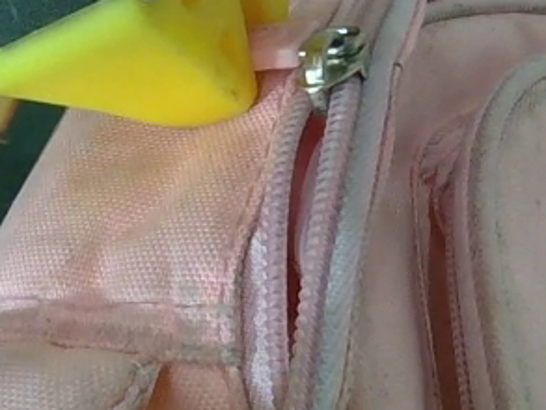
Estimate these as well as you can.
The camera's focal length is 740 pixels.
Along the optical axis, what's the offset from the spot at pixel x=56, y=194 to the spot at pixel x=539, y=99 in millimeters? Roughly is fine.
~40 mm.
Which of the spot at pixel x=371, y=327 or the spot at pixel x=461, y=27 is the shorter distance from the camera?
The spot at pixel x=371, y=327.
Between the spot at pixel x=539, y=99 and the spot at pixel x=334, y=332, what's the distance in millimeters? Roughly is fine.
~93 mm.
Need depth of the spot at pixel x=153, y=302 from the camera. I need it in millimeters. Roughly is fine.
~103 mm.
